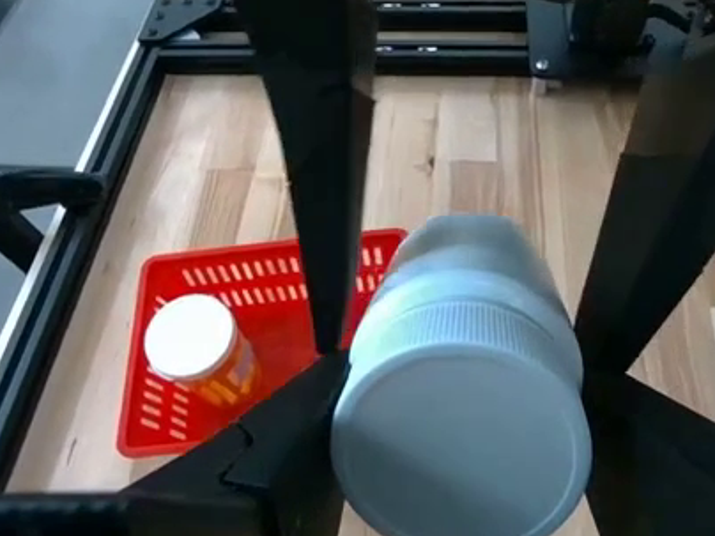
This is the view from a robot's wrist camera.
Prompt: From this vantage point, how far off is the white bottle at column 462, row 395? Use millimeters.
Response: 72 mm

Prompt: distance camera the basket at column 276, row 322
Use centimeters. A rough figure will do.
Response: 37 cm

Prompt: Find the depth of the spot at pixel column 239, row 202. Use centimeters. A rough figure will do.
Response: 42 cm

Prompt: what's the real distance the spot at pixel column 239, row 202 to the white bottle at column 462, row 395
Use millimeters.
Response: 370 mm

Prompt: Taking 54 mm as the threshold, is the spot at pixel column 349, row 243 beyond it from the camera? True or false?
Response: true

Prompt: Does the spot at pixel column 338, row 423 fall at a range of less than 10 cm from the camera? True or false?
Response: true

